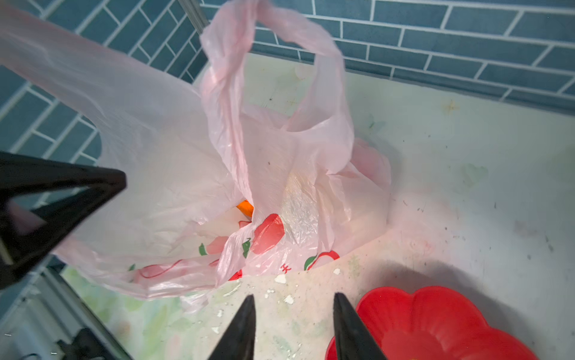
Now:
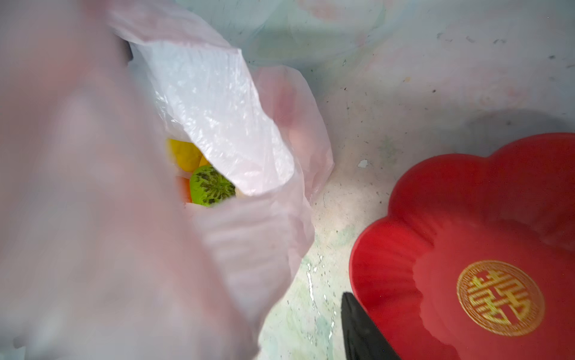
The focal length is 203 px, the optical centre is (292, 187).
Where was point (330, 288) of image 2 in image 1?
out of view
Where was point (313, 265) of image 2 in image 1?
[292, 352]
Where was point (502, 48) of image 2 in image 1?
[421, 214]
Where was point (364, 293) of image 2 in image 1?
out of view
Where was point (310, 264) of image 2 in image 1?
[290, 350]
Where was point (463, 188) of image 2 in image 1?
[399, 308]
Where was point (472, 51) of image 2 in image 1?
[406, 210]
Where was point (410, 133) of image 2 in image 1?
[369, 256]
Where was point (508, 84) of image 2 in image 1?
[425, 237]
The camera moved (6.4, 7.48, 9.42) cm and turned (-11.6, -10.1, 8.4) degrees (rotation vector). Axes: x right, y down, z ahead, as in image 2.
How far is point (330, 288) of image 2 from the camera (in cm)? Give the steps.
In image 1: out of view, so can't triangulate
Depth: about 25.2 cm
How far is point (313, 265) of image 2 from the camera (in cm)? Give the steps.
In image 1: (292, 352)
Lens distortion: small, but non-square pixels can throw off triangulation
Depth: about 26.5 cm
